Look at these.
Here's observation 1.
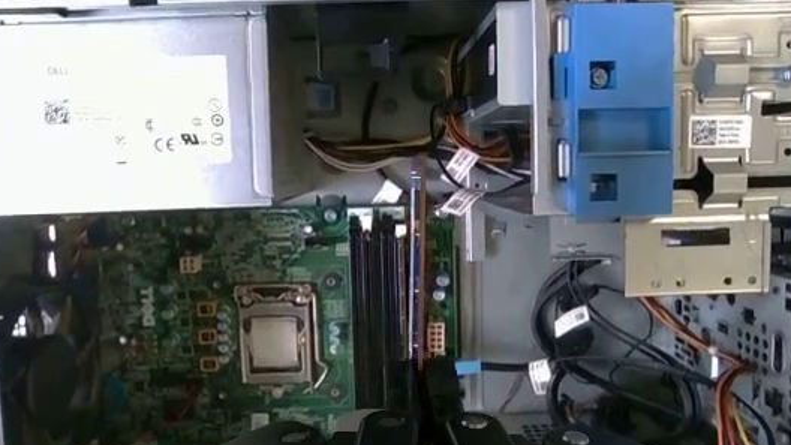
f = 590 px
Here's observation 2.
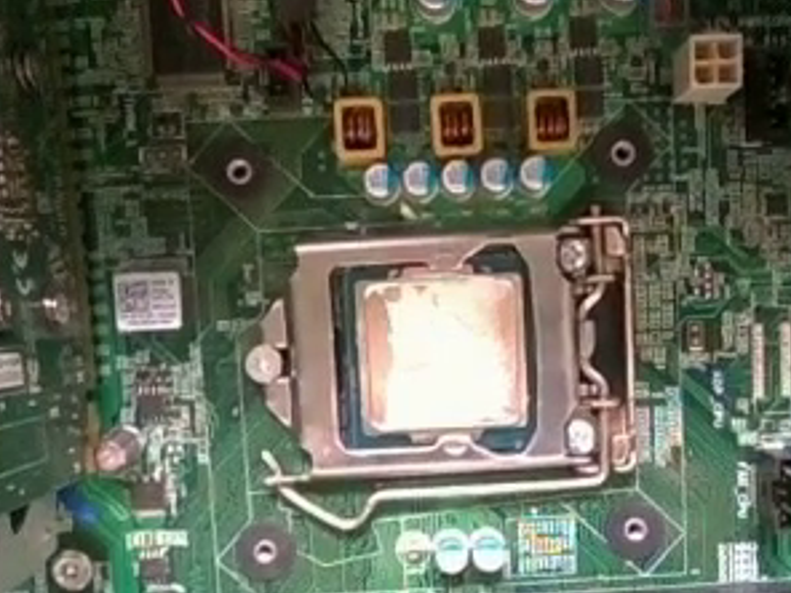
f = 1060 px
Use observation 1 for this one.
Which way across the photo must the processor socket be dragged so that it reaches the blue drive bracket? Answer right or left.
right
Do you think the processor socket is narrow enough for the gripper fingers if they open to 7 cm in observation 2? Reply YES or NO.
YES
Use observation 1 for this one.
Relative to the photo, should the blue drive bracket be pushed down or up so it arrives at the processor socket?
down
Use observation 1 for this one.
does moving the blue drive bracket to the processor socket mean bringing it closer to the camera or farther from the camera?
farther
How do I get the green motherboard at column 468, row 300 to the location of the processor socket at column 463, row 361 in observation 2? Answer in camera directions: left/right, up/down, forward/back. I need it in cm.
left 0.1 cm, then down 1.2 cm, then forward 0.1 cm
